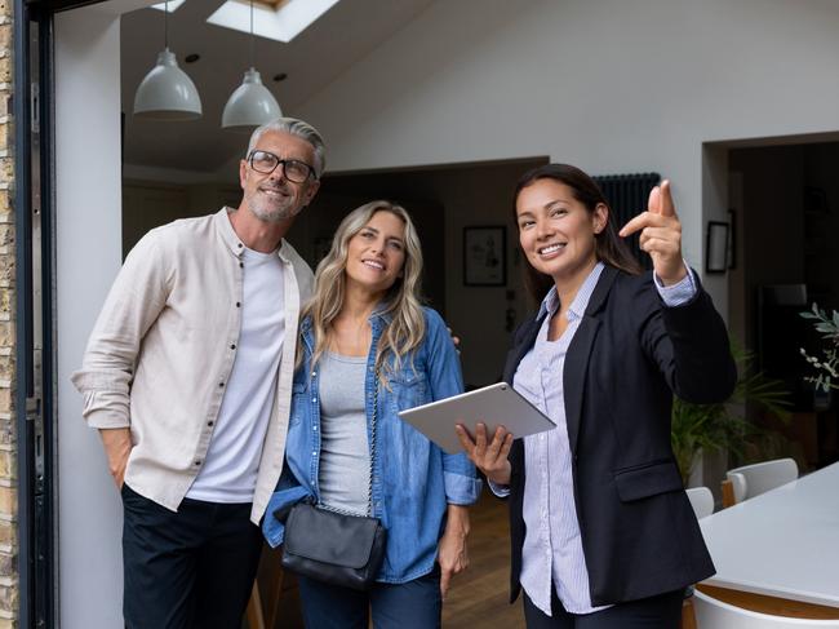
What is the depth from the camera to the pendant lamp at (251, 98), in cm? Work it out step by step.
Edges: (252, 67), (252, 127)
True size across the line of sight ≈ 29.2 cm
Size in pixels = 127 - 67 = 60 px
Focal length ≈ 1020 px
Depth = focal length * true size / size in pixels = 1020 * 29.2 / 60 = 496.4 cm
